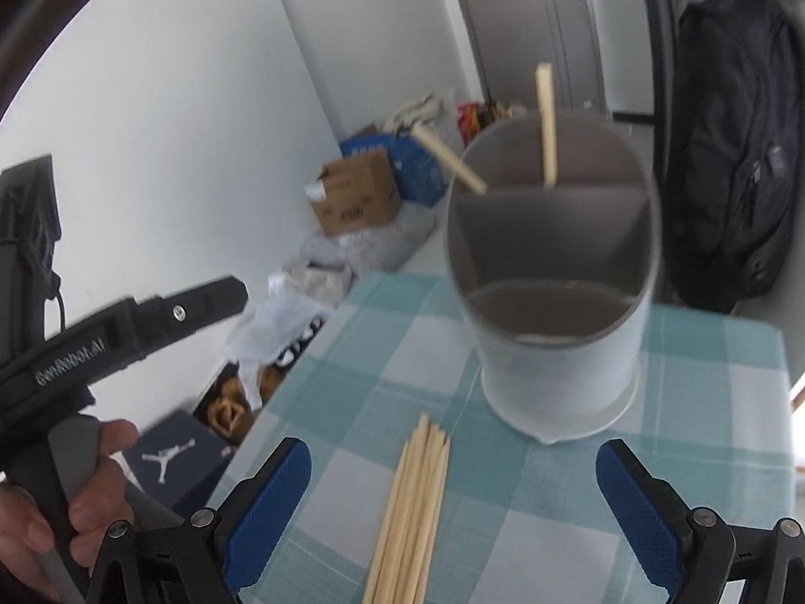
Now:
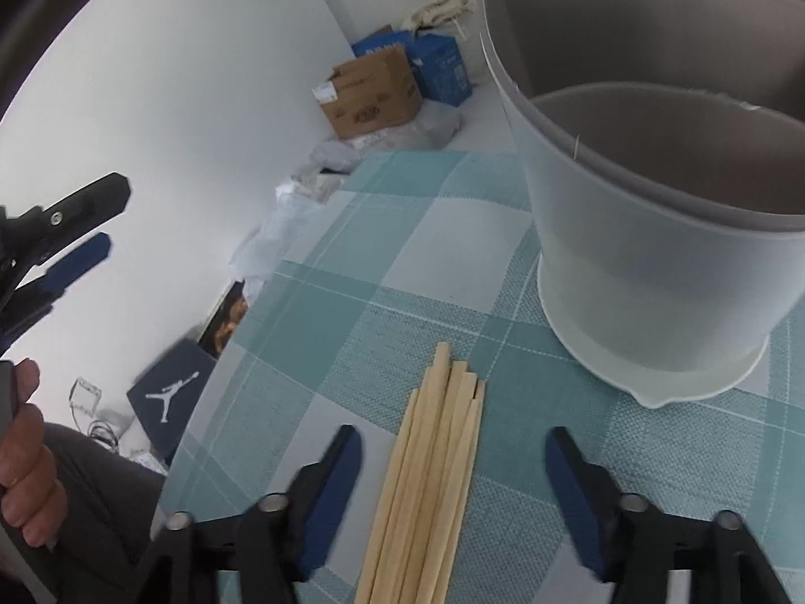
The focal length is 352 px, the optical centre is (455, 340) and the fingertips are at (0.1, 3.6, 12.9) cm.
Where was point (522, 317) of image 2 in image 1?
[473, 397]
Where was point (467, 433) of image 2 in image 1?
[440, 467]
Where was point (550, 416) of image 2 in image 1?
[490, 454]
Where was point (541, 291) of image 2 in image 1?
[484, 381]
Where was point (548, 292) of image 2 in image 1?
[487, 382]
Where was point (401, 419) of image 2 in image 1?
[398, 460]
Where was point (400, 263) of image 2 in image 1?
[393, 362]
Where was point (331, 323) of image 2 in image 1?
[346, 401]
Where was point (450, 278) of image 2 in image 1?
[427, 372]
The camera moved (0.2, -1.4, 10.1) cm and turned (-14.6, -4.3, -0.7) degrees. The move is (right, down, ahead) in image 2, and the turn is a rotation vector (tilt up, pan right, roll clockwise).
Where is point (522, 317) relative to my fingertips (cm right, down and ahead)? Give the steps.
Match in image 1: (473, 397)
Lens distortion: small
Corrected for the turn = (473, 397) rotated by (14.6, 4.3, 0.7) degrees = (499, 307)
Disparity in x = 499 − 522 = -23 px
Pixels from centre = 499 − 455 = 44 px
Depth = (focal length × move right − pixels from centre × move ahead) ÷ disparity = (352 × 0.2 − 44 × 10.1) ÷ (-23) = (70.4 − 444.4) ÷ (-23) = -374 ÷ (-23) = 16.3 cm
Right of the camera = (x − centre x) × depth ÷ focal length = (522 − 455) × 16.3 ÷ 352 = 3.1 cm
Down from the camera = (y − centre y) × depth ÷ focal length = (317 − 340) × 16.3 ÷ 352 = -1.1 cm
Offset = (right, down, depth) − fingertips = (3.1, -1.1, 16.3) − (0.1, 3.6, 12.9) = (3.0, -4.7, 3.4) cm
Would closing now pinch that exact spot? no
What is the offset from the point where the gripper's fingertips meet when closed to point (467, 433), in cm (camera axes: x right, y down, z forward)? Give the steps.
Match in image 1: (440, 467)
Lens distortion: too large to triangulate
Estimated depth ≈ 14.3 cm
Right of the camera = (x − centre x) × depth ÷ focal length = (467 − 455) × 14.3 ÷ 352 = 0.5 cm
Down from the camera = (y − centre y) × depth ÷ focal length = (433 − 340) × 14.3 ÷ 352 = 3.8 cm
Offset = (right, down, depth) − fingertips = (0.5, 3.8, 14.3) − (0.1, 3.6, 12.9) = (0.4, 0.2, 1.4) cm
Would closing now pinch that exact spot? maybe
